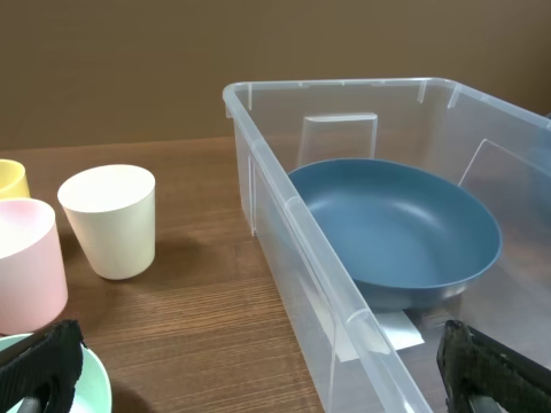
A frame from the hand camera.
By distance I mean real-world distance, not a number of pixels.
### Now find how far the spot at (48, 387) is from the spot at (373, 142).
43.6 centimeters

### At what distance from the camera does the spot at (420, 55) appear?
61.8 centimeters

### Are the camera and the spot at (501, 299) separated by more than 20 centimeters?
Yes

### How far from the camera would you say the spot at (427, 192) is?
38.8 centimeters

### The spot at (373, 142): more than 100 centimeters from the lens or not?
No

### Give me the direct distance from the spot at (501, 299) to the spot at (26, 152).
61.4 centimeters

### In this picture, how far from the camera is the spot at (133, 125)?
55.6 centimeters

